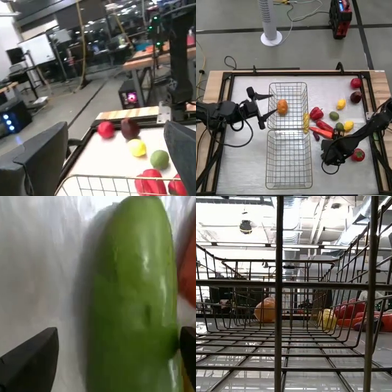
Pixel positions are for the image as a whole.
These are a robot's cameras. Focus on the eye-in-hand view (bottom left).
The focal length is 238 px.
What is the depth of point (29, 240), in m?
0.116
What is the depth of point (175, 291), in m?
0.108
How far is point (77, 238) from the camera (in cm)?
12.0
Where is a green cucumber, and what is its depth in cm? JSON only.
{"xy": [135, 304], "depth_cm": 10.2}
